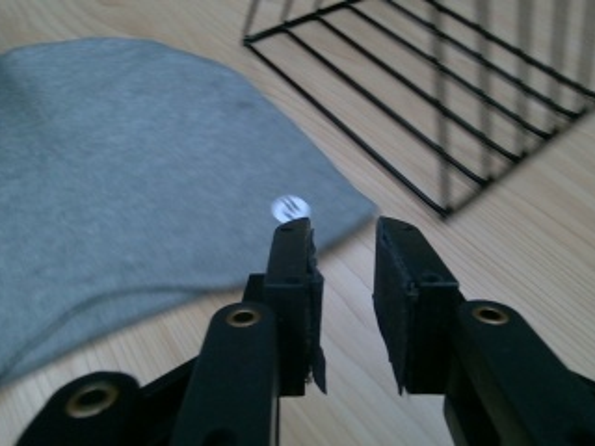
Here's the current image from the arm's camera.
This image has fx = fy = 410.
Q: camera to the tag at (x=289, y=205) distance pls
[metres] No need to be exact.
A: 0.21 m
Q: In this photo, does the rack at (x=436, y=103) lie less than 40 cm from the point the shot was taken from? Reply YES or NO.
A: YES
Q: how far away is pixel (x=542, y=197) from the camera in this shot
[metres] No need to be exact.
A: 0.21 m
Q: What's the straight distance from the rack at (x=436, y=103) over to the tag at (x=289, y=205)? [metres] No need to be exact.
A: 0.12 m
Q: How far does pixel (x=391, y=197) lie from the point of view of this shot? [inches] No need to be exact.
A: 8 in
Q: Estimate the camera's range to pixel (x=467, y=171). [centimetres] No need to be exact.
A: 22 cm
